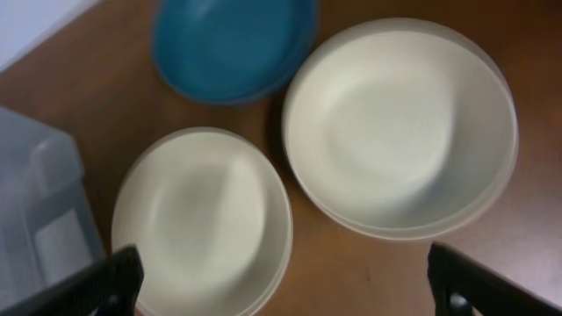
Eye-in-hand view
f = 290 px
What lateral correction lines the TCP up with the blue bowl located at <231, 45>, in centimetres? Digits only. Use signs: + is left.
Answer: 6.6
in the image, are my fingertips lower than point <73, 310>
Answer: no
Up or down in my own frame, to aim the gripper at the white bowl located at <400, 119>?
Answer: down
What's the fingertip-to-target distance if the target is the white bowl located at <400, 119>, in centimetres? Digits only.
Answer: 26.8
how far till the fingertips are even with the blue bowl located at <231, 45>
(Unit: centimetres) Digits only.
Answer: 33.8
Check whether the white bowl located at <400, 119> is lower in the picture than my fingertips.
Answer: no
